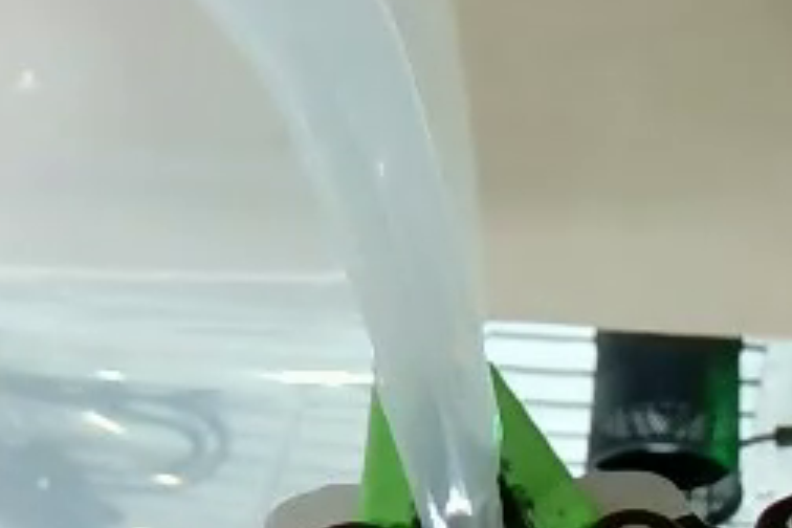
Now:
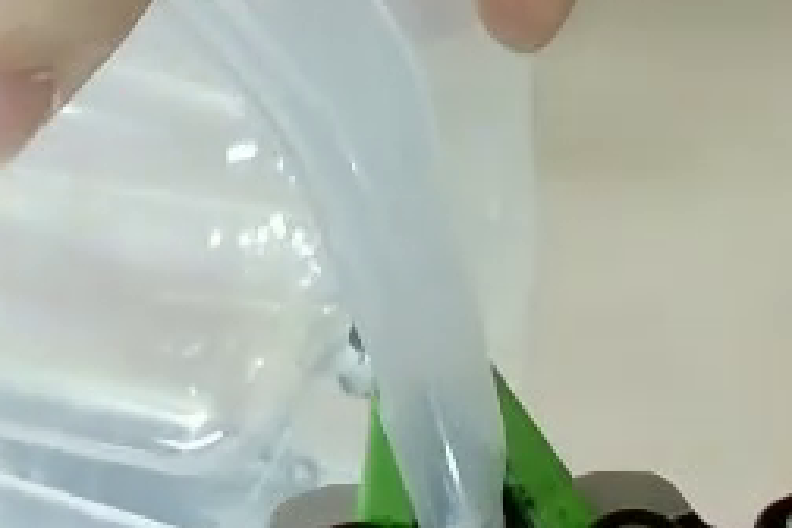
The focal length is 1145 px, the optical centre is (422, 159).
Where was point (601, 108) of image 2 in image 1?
out of view
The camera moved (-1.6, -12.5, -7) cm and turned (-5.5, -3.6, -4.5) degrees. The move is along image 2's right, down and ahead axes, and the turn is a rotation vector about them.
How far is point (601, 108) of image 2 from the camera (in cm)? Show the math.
In image 1: out of view, so can't triangulate
Depth ≈ 30.0 cm
